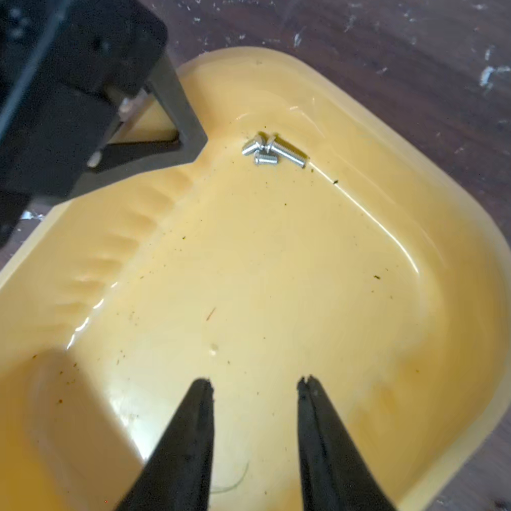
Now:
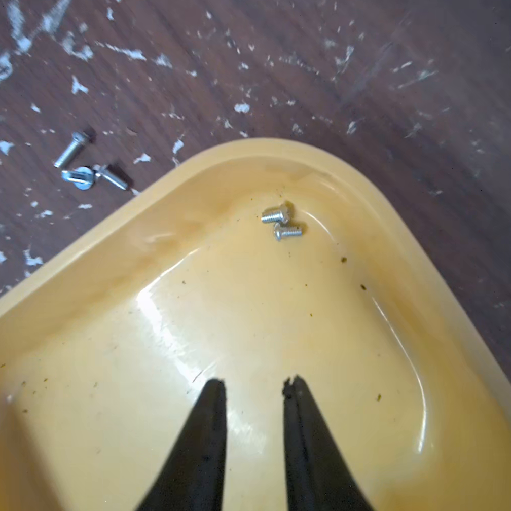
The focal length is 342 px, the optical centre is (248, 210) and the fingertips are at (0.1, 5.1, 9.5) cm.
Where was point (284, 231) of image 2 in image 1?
[262, 159]
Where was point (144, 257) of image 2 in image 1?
[143, 220]
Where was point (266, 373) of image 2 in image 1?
[268, 292]
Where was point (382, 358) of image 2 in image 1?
[363, 244]
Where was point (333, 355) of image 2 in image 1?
[324, 256]
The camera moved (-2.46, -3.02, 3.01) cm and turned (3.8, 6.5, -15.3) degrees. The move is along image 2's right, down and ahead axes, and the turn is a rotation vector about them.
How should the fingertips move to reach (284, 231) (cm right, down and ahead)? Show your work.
In image 1: (262, 159)
Lens distortion: small, but non-square pixels can throw off triangulation
Depth ~ 16.8 cm
Right of the camera = (x - centre x) * depth / focal length = (284 - 248) * 16.8 / 342 = 1.8 cm
Down from the camera = (y - centre y) * depth / focal length = (231 - 210) * 16.8 / 342 = 1.0 cm
Offset = (right, down, depth) - fingertips = (1.8, 1.0, 16.8) - (0.1, 5.1, 9.5) = (1.7, -4.1, 7.3) cm
Would the fingertips close on that exact spot? no
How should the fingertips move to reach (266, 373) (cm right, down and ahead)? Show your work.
In image 1: (268, 292)
Lens distortion: small, but non-square pixels can throw off triangulation
Depth ~ 16.8 cm
Right of the camera ~ 0.9 cm
Down from the camera ~ 7.5 cm
Offset = (right, down, depth) - fingertips = (0.9, 7.5, 16.8) - (0.1, 5.1, 9.5) = (0.8, 2.4, 7.3) cm
Would the fingertips close on that exact spot? no
